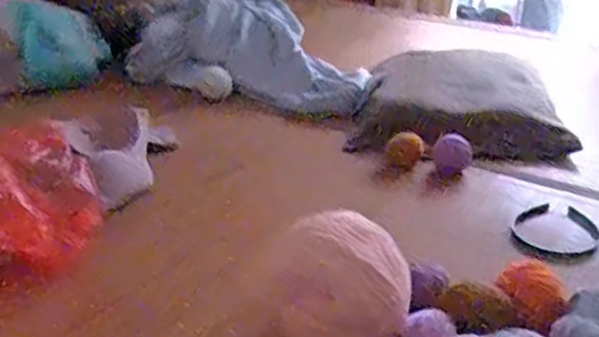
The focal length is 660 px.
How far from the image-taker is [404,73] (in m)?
1.360

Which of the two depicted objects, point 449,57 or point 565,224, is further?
point 449,57

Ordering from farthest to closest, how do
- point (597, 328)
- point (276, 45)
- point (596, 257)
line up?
point (276, 45) > point (596, 257) > point (597, 328)

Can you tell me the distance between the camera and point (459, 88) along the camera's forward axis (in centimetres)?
127.5

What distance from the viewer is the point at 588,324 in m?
0.642

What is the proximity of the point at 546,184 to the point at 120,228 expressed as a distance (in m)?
0.709

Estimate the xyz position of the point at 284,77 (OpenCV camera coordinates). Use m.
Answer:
(-0.033, -0.198, 1.439)

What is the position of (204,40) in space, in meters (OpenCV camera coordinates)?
(-0.244, -0.329, 1.692)

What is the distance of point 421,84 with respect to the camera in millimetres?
1320

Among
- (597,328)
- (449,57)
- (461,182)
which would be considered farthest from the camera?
(449,57)

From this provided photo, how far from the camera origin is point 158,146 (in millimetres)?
1230

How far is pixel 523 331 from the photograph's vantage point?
2.099 ft

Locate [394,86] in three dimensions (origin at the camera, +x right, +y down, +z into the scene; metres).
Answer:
(0.193, -0.166, 1.335)

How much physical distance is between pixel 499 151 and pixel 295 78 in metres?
0.514

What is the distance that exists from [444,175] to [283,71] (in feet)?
1.700

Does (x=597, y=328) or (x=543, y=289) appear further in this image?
(x=543, y=289)

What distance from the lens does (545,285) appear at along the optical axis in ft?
2.314

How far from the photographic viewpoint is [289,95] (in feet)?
4.572

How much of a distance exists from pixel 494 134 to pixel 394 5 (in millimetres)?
1686

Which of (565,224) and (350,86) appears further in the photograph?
(350,86)

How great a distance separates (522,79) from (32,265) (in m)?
1.004

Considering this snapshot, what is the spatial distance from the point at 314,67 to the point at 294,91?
0.100m

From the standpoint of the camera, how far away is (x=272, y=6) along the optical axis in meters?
1.782
